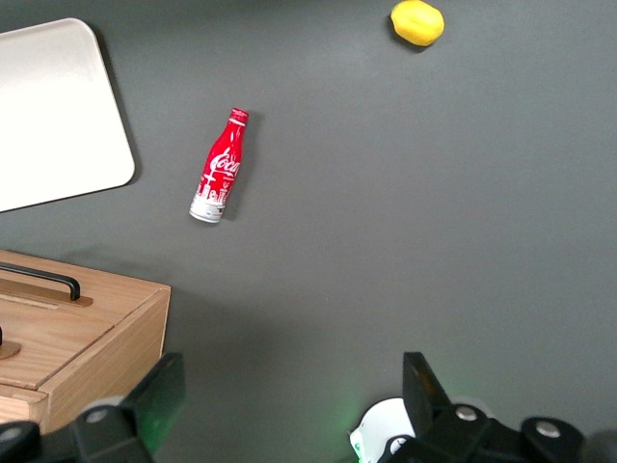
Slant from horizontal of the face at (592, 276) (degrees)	0 deg
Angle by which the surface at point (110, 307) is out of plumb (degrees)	1 deg
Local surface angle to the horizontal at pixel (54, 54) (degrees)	0 deg
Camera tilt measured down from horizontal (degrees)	80 deg
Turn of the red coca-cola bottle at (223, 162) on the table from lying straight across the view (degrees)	70 deg
